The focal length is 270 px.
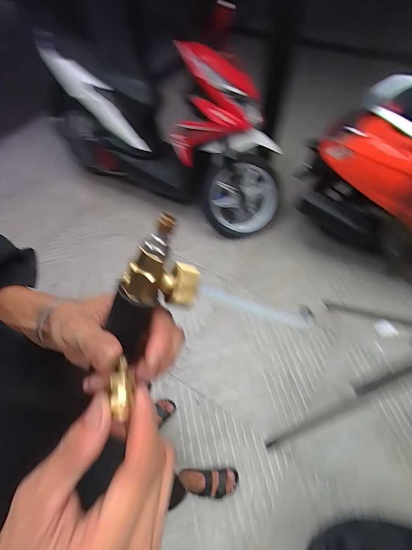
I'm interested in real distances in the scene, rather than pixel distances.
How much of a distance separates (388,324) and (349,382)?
35.2cm

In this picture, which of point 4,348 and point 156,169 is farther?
point 156,169

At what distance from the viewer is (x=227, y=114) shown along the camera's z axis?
124.2 cm

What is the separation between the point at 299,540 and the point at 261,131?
69.50 inches

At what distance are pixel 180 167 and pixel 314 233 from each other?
851 mm

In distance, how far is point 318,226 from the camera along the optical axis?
1417 mm

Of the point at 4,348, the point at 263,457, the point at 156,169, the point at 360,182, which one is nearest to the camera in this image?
the point at 4,348

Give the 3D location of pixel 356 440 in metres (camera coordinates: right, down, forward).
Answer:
(0.626, 0.692, 1.106)

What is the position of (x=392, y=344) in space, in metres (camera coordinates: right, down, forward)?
(0.861, 0.323, 1.226)

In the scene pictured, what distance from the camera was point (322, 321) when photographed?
1.40 m

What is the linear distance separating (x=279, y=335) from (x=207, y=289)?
45.4 centimetres

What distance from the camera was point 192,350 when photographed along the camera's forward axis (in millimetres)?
1333

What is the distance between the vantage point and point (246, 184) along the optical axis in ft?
5.17

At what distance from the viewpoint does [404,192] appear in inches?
42.82

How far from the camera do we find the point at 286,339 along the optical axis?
4.463 ft

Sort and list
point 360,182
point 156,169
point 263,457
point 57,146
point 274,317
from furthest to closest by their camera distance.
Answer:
1. point 57,146
2. point 156,169
3. point 274,317
4. point 360,182
5. point 263,457

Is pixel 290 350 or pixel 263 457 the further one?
pixel 290 350

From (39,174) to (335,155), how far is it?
1971 millimetres

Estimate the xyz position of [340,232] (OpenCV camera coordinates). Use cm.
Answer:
(69.9, -22.1, 137.5)

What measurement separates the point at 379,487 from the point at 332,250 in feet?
3.42

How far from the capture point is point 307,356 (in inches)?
51.28

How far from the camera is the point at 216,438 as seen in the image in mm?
1127

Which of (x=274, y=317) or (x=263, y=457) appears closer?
(x=263, y=457)
